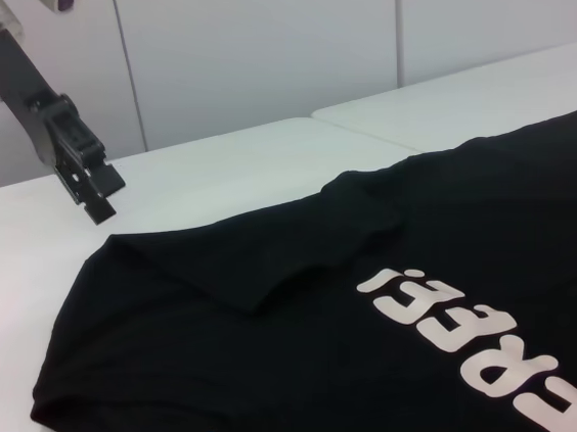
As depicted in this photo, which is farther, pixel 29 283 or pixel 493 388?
pixel 29 283

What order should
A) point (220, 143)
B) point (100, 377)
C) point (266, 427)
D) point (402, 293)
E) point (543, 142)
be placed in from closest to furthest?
point (266, 427) < point (100, 377) < point (402, 293) < point (543, 142) < point (220, 143)

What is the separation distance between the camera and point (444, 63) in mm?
1023

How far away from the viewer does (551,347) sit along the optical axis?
1.115ft

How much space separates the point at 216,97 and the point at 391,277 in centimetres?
54.4

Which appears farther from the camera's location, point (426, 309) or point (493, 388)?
point (426, 309)

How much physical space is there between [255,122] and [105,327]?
1.883ft

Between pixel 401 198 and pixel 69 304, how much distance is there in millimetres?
293

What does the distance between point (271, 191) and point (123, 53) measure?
0.354 m

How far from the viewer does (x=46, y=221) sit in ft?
1.988

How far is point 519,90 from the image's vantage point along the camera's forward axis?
2.844ft

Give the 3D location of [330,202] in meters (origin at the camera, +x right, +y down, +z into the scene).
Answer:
(0.038, -0.012, 0.555)

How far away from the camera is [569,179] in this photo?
55.8cm

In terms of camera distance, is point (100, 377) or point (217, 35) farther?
point (217, 35)

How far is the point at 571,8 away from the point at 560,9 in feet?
0.086

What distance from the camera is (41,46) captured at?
2.595 feet

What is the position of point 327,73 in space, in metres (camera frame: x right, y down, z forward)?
(0.060, -0.220, 0.951)

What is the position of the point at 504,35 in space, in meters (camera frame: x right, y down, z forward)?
(0.363, -0.304, 1.048)

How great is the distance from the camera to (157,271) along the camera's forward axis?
474 mm

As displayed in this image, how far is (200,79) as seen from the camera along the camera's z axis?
88.1 centimetres

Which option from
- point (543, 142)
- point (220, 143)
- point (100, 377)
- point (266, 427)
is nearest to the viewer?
point (266, 427)

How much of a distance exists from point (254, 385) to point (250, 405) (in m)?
0.016

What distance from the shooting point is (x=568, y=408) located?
297 mm
